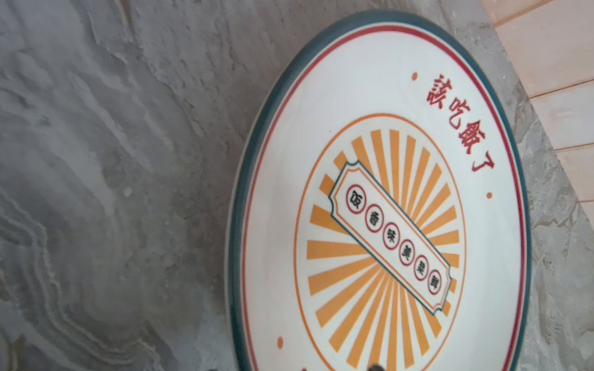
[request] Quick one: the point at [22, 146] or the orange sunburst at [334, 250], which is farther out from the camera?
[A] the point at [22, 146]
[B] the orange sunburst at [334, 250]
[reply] [B]
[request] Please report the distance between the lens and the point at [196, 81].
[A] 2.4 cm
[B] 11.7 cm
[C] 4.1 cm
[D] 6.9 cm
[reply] [B]
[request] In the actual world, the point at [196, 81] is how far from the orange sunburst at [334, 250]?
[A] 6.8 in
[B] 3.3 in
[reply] [B]
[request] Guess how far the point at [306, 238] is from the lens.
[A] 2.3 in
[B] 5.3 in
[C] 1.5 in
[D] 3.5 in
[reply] [B]
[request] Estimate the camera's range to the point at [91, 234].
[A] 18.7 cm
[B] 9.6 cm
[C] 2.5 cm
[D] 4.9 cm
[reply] [B]
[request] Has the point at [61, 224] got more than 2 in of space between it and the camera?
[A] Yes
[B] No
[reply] [A]
